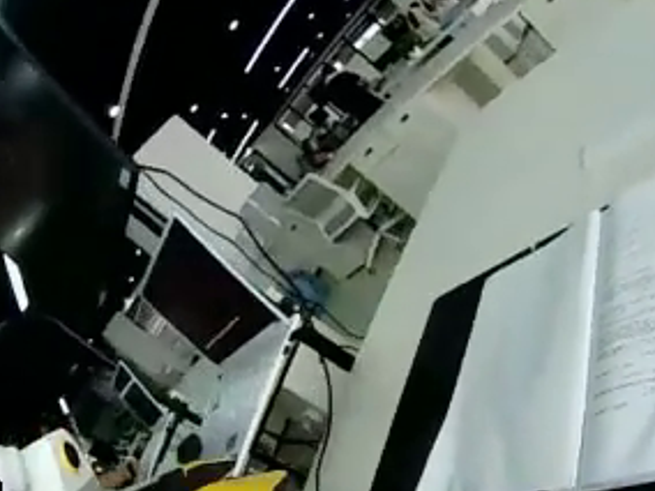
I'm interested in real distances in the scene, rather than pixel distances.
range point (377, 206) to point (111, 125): 251.9 cm
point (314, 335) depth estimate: 91.3 cm
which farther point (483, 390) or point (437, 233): point (437, 233)
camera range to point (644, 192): 39.1 cm
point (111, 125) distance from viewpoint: 398.9 cm
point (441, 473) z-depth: 41.0 cm
